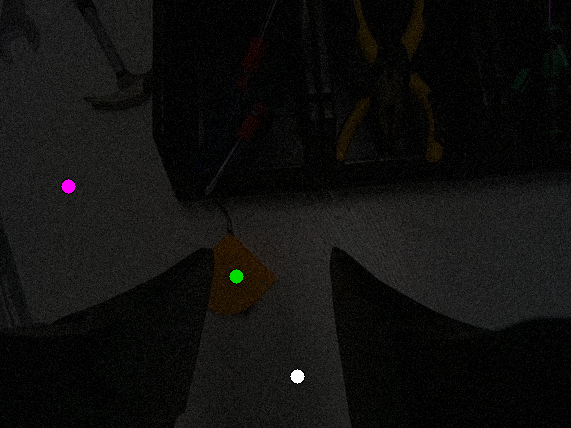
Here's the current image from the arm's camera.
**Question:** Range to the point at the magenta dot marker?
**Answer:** about 0.330m

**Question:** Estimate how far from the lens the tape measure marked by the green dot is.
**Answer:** about 0.286m

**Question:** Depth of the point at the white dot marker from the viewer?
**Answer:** about 0.285m

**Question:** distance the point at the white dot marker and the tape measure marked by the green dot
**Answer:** about 0.096m

